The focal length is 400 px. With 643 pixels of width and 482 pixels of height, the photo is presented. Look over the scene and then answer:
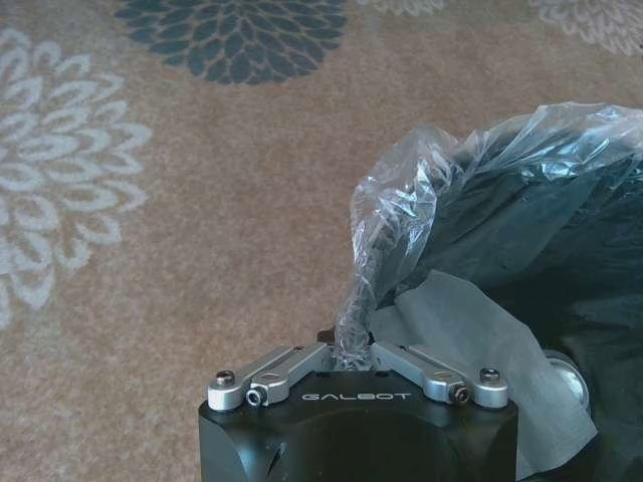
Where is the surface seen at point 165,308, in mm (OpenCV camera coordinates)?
(-177, 69, 442)

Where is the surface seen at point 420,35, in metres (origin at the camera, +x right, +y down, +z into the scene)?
(0.176, -0.383, 0.712)

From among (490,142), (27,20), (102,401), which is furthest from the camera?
(27,20)

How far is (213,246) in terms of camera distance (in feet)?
1.581

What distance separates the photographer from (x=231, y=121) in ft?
1.835

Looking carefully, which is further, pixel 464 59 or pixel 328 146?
pixel 464 59

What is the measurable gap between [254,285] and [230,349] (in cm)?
7.9

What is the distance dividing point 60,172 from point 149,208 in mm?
117

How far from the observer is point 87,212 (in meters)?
0.469

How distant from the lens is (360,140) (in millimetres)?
591

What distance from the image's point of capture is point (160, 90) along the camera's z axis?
557mm

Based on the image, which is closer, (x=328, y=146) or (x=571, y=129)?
(x=571, y=129)

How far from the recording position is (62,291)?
1.405 feet

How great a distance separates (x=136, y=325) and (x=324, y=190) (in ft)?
0.938

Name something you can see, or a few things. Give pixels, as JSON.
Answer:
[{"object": "crumpled white paper", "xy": [452, 325]}, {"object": "clear bag liner", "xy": [403, 201]}]

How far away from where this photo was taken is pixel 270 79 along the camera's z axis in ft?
1.981

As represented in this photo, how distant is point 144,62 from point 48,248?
0.994ft

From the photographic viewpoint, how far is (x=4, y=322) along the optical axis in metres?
0.406
